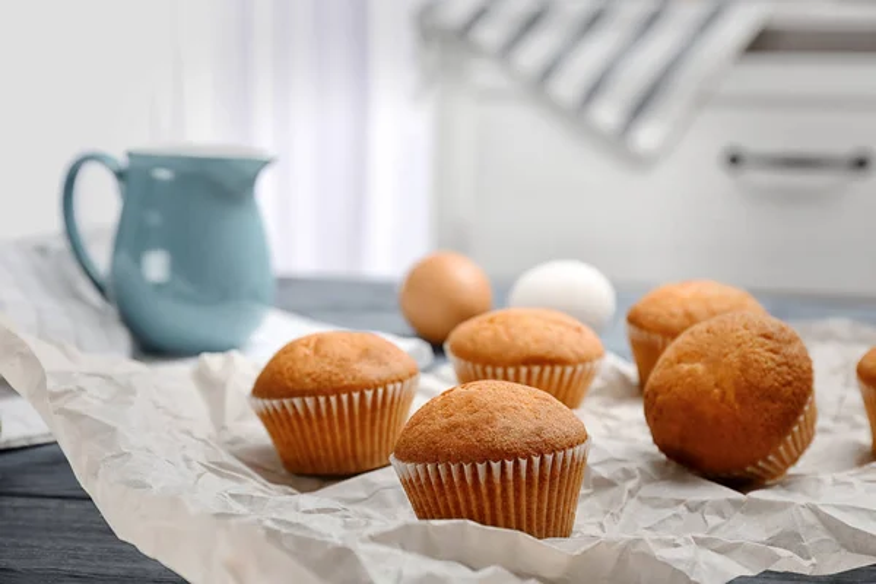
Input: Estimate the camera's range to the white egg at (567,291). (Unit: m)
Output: 0.899 metres
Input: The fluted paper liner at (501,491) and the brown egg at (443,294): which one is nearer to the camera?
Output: the fluted paper liner
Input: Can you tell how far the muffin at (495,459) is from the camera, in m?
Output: 0.597 metres
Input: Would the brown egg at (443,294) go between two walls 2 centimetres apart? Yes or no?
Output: no
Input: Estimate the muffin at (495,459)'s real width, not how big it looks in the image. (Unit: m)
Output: 0.070 metres
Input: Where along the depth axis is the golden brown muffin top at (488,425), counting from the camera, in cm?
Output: 60.2 centimetres
